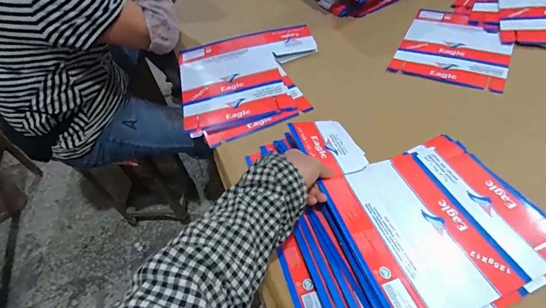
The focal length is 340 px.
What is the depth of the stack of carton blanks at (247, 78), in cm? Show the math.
Edge pixels: (182, 86), (317, 51)
True span ≈ 32.8 cm
Span in pixels = √((317 - 182)² + (86 - 51)²) = 139 px
Distance from the camera = focal length × true span / span in pixels = 340 × 32.8 / 139 = 80.2 cm
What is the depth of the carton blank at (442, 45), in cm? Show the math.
Edge pixels: (397, 48), (508, 71)
True span ≈ 27.0 cm
Span in pixels = √((508 - 397)² + (71 - 48)²) = 113 px
Distance from the camera = focal length × true span / span in pixels = 340 × 27.0 / 113 = 81.2 cm
